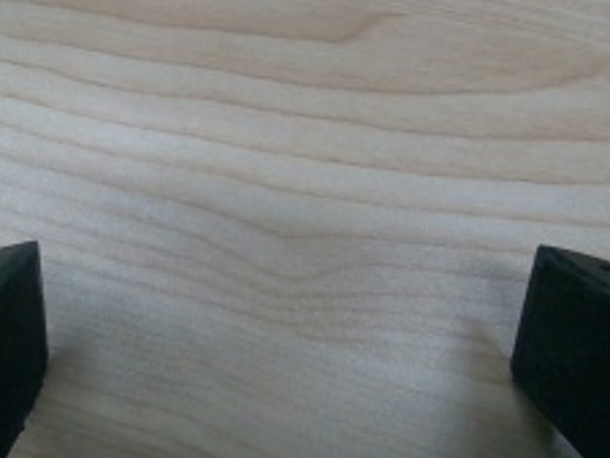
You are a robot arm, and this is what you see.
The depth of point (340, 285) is 4 inches.
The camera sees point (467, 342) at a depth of 4 inches.
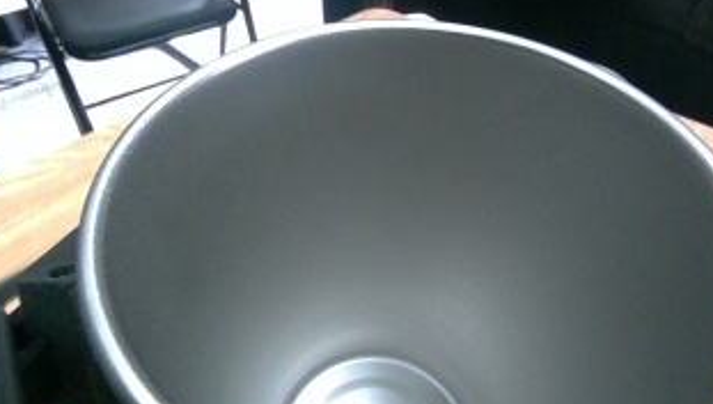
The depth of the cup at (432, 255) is 4 inches.
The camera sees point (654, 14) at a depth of 45 inches.
